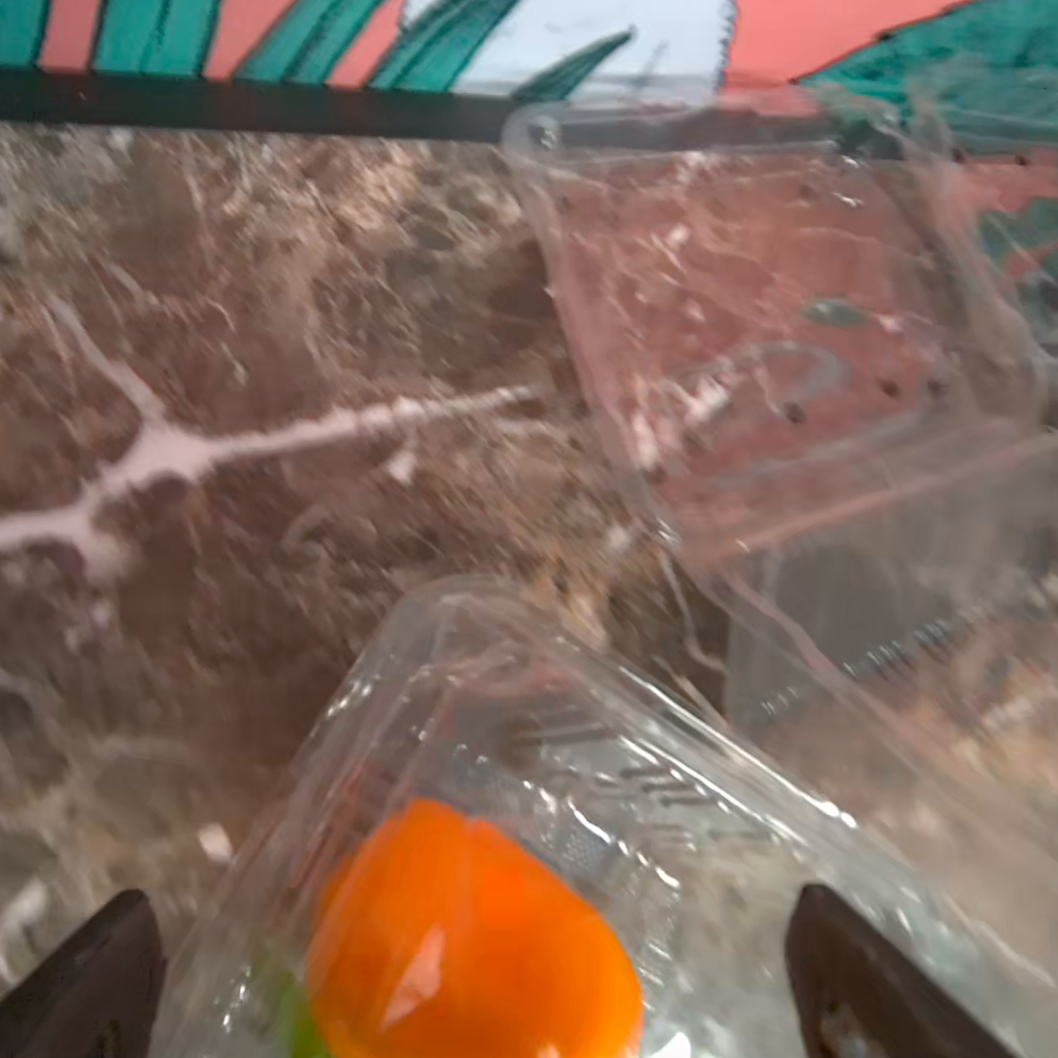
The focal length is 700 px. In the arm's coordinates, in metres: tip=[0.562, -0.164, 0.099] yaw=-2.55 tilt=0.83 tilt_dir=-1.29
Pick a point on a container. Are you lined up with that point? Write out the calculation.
Container: pixel (481, 718)
Spot straight below the gripper: (368, 859)
Error right in the image: about 0.028 m
Error up in the image: about 0.031 m
Image right, in the arm's axes = (cos(yaw), sin(yaw)) = (cos(-2.55), sin(-2.55)) = (-0.830, -0.558)
Image up, in the arm's axes = (-sin(yaw), cos(yaw)) = (0.558, -0.830)
Move = error right * image right + error up * image up = 0.028 * (-0.830, -0.558) + 0.031 * (0.558, -0.830) = (-0.006, -0.041) m
New position = tip + move = (0.562, -0.164) + (-0.006, -0.041) = (0.556, -0.205) m
Distance to move = sqrt((-0.006)^2 + (-0.041)^2) = 0.041 m
Lined up (within 0.02 m)? 0.041 >= 0.02, so no
